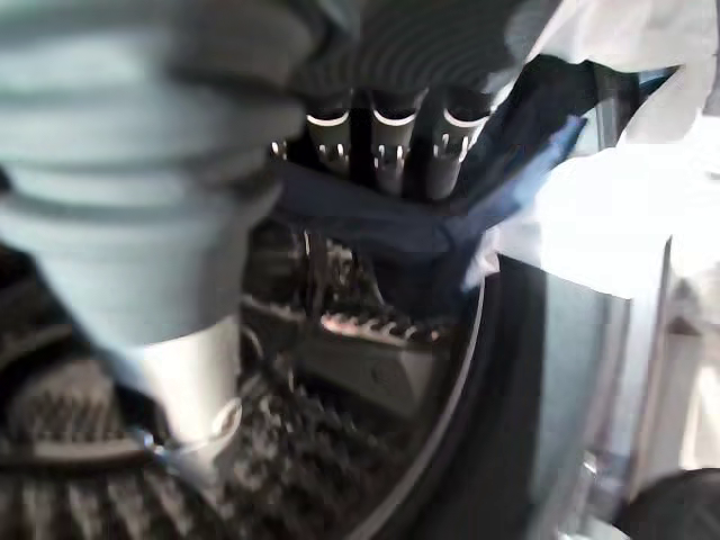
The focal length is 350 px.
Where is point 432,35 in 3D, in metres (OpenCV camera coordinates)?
(0.016, -0.045, 0.064)

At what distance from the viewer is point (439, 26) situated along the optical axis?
6.3 centimetres

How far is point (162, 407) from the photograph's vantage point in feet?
0.266

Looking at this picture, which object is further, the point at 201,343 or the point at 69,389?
the point at 69,389

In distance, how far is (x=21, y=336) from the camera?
6.20 inches

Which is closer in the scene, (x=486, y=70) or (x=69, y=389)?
(x=486, y=70)

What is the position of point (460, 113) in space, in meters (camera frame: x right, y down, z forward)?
(0.035, -0.053, 0.107)

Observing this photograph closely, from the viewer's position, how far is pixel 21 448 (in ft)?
0.488

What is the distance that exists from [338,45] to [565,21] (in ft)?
0.392

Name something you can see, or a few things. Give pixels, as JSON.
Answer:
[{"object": "dark blue cloth", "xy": [383, 226]}, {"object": "ribbed metal drum", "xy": [339, 428]}]

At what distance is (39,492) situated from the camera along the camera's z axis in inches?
5.79

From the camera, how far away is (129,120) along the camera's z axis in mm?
46

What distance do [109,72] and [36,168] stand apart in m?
0.018

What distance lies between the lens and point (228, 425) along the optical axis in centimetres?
9.3

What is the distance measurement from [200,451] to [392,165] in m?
0.121

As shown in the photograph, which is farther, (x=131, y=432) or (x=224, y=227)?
(x=131, y=432)

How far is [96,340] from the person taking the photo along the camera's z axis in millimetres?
69
